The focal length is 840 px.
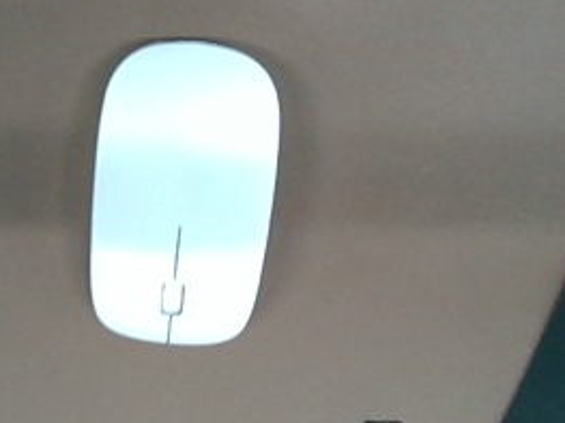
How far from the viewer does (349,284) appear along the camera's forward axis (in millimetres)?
312

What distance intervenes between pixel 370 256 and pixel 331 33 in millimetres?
84

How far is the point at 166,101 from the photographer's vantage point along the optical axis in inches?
10.36

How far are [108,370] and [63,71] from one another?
0.120 metres

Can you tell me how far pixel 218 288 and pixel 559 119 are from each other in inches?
5.01

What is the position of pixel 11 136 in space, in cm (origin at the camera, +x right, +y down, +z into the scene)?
(-9.2, -2.5, 27.5)

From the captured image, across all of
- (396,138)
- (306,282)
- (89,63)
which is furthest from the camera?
(306,282)

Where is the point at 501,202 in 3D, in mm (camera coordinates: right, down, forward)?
(75, -4, 301)

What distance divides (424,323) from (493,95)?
3.53 inches

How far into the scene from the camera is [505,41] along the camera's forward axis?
0.274 meters

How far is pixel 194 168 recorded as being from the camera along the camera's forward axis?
27.1 centimetres

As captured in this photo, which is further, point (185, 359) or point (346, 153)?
point (185, 359)

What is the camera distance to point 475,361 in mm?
331

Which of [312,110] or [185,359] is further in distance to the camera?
[185,359]

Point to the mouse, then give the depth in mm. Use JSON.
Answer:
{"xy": [185, 224], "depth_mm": 278}

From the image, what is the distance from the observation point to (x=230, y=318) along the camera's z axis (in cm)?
29.7

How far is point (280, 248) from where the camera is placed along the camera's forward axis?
0.303m

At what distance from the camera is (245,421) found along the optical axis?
0.337 metres
